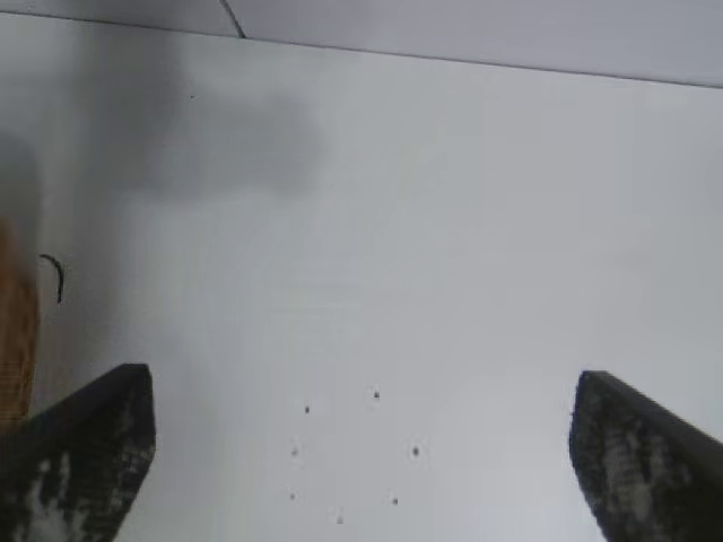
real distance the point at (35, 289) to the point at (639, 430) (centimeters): 38.6
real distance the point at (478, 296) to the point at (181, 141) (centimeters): 22.4
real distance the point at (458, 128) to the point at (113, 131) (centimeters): 23.1
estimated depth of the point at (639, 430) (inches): 3.8
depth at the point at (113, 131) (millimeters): 391
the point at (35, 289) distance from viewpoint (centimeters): 38.1
